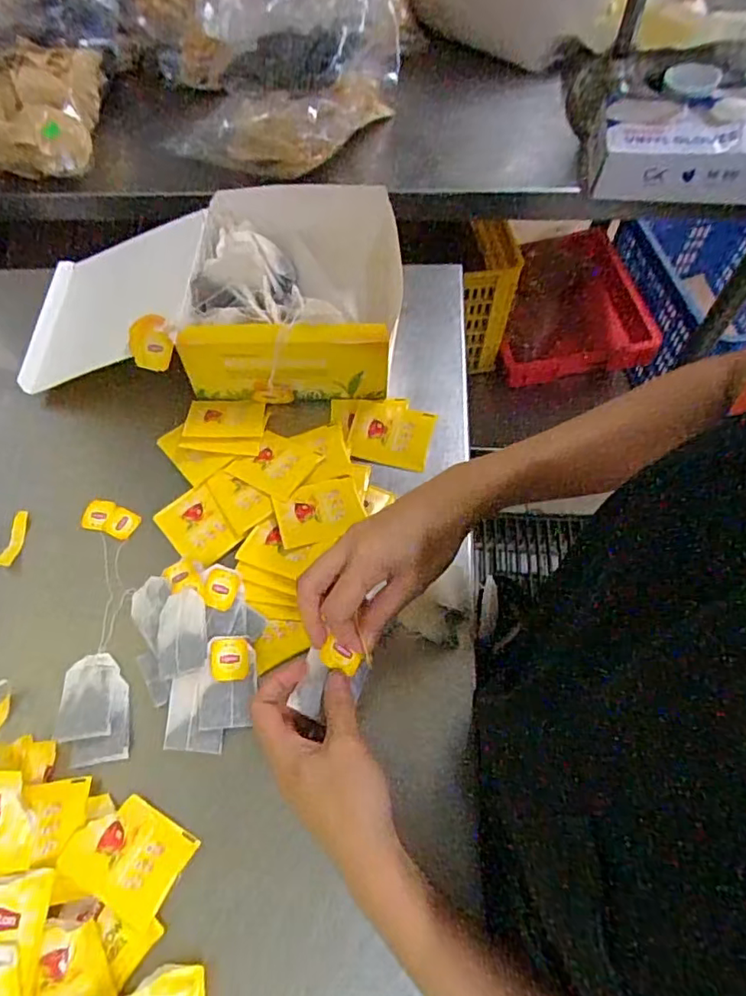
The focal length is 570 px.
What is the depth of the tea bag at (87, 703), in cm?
41.8
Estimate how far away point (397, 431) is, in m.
0.501
